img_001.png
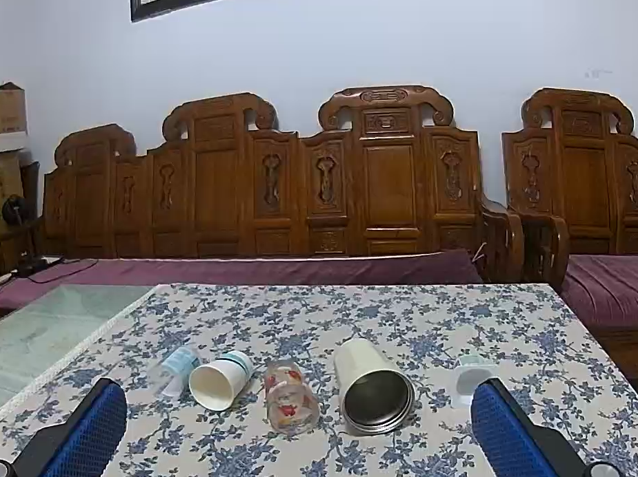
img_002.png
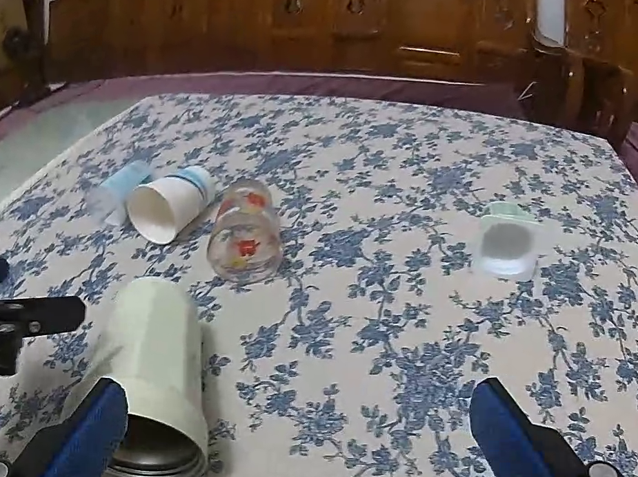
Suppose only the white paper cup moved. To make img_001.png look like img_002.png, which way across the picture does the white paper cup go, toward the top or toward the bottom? toward the top
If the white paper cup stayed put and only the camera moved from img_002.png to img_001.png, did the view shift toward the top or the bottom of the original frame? the top
